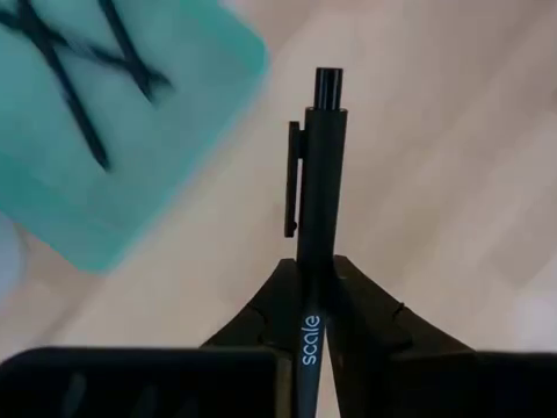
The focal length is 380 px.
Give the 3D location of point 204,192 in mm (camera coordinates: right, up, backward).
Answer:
(-59, 13, -303)

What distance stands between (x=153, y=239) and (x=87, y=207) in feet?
0.192

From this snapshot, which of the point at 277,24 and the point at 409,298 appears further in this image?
the point at 409,298

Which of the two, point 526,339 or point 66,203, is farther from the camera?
point 526,339

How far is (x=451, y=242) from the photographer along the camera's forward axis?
31.8cm

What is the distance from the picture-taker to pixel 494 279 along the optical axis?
324 mm

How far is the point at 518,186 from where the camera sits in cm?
31.4

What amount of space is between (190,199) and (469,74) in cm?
24.5

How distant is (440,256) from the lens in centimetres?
31.9

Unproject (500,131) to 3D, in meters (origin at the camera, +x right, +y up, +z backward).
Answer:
(0.182, 0.063, -0.308)

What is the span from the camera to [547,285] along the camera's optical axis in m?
0.327

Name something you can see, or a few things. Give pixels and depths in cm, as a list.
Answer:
- teal tray (72,130): 29.3 cm

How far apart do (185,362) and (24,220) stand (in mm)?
329

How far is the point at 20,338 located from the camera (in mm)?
313

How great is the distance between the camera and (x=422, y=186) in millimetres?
311

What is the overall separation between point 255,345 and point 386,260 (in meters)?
0.275

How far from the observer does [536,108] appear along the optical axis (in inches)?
12.07
